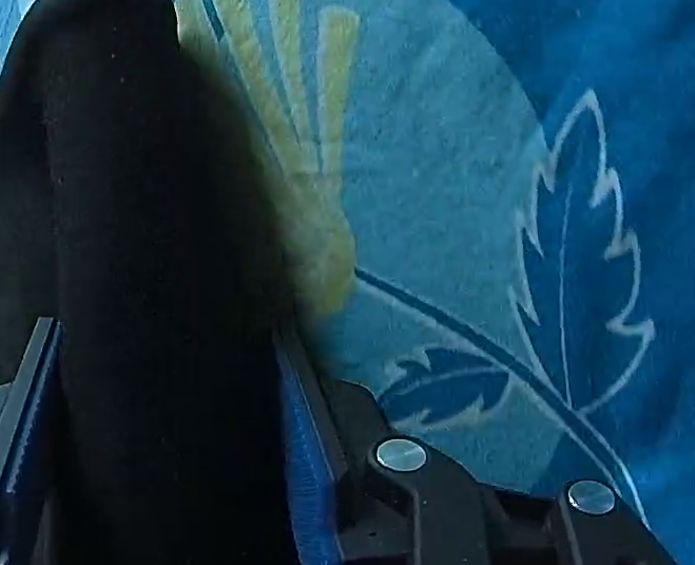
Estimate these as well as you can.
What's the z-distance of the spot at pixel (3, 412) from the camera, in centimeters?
8.8 cm
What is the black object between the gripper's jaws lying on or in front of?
A blue patterned fabric
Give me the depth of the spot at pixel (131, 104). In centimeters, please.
11.0 cm
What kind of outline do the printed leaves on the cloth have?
A pale, jagged outline
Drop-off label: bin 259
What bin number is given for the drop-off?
259
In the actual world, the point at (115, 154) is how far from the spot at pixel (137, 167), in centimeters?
0.5 cm
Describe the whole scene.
A robot gripper with blue-lined jaws is at the bottom of the view, with a long black object, possibly fabric, between its jaws. Behind it is a blue cloth printed with a yellow and light blue flower-like design and dark leaves.
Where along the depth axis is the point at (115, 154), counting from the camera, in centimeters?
10.7 cm
